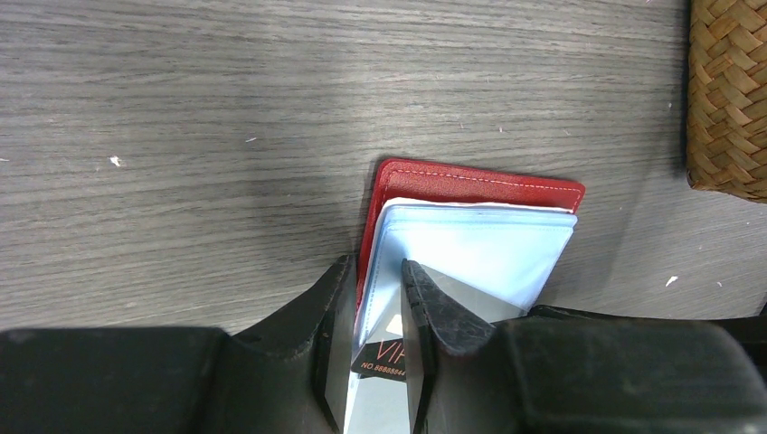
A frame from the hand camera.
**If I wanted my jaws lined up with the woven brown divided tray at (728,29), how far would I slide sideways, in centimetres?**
13.5 to the right

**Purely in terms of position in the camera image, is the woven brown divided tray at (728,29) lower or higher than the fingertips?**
higher

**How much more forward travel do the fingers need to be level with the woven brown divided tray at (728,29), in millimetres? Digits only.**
67

